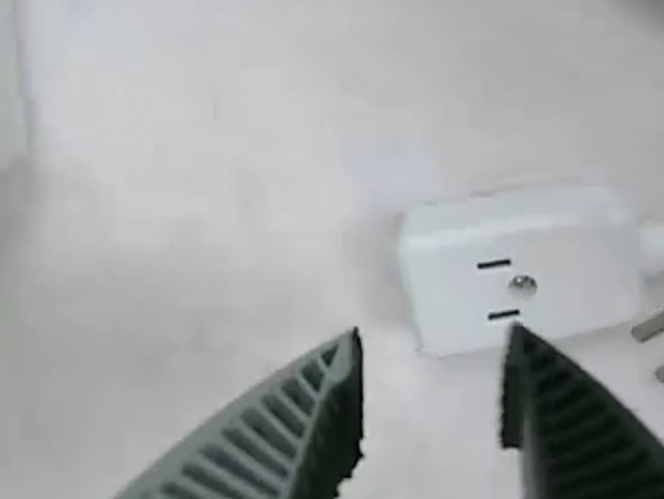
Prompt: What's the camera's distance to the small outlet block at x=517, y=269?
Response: It's 17.5 cm away.

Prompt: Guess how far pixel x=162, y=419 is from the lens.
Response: About 21.5 cm.

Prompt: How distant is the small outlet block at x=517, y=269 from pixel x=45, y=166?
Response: I'd say 10.9 cm.

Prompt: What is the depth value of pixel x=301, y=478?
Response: Depth: 9.9 cm.

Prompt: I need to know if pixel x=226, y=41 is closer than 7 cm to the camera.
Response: nope

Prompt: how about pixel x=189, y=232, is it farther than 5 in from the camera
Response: yep

